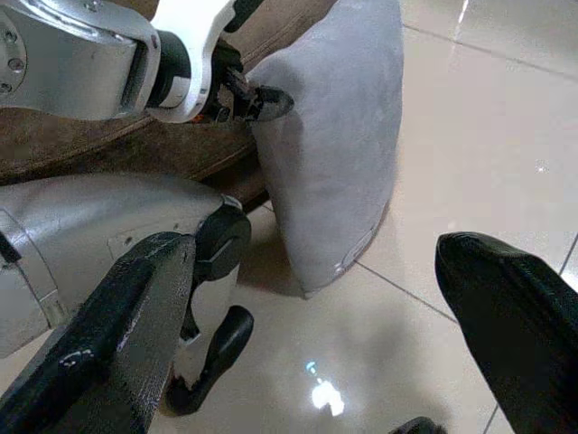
Query: How far back from the lens is the pillow seen at <348, 136>? (in centimetres)
Result: Approximately 40.7 centimeters.
Query: Tell me how far into the scene the point at <388, 372> sits, measured from the camera. (in centimetres)
Result: Looks like 56.9 centimeters.
Query: Depth estimate for the point at <353, 201>, please. (in centimetres)
Result: Looks like 48.8 centimeters.
Query: Which one is farther, camera-wise: the point at <107, 24> or the point at <321, 331>?
Result: The point at <321, 331> sits farther back.
Query: How far would I have to move to get from the point at <264, 169> to the pillow seen at <348, 136> in a straight line? (in centimetres)
Result: It comes to 10.2 centimeters.
Query: What's the z-distance of the point at <264, 169> from the camera? (in centimetres)
Result: 42.4 centimeters from the camera.
Query: Farther one, the point at <31, 44> or the point at <140, 124>?
Result: The point at <140, 124>.
Query: How far is it from the point at <31, 44> over to the point at <107, 24>? (in centimetres)
Result: Roughly 3.5 centimeters.
